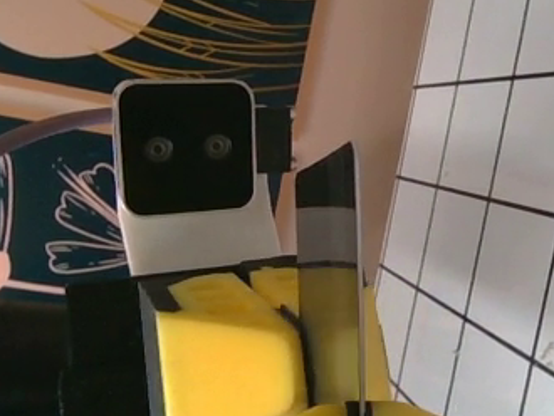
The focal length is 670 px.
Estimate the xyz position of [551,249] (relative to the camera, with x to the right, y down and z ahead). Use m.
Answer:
(0.188, 0.028, 0.437)

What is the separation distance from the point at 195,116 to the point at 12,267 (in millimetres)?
584

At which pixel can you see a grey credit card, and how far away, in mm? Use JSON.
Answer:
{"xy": [334, 272], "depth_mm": 100}

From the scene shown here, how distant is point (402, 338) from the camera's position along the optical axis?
0.653 m

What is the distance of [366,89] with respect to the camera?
0.775m

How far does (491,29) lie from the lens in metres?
0.565

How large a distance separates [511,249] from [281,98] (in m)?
0.362

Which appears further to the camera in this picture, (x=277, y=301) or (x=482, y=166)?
(x=482, y=166)

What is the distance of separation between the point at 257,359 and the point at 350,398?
0.044 m

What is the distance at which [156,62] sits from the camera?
73.7 cm

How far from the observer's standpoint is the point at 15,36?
0.710 meters

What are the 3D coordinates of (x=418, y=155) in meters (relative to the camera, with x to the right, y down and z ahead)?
(0.148, -0.055, 0.677)

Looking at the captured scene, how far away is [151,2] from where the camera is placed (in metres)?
0.729

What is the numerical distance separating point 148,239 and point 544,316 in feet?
1.044

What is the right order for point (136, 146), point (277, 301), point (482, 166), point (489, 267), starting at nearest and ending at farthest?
1. point (277, 301)
2. point (136, 146)
3. point (489, 267)
4. point (482, 166)

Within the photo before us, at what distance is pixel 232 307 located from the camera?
0.501 feet

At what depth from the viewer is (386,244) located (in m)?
0.728

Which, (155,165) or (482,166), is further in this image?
(482,166)
